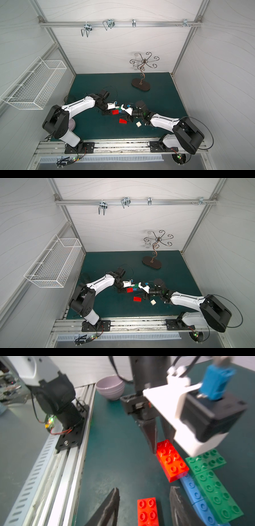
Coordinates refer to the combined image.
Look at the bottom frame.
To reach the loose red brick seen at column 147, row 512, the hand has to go right.
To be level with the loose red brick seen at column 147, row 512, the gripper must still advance 4.0 cm.
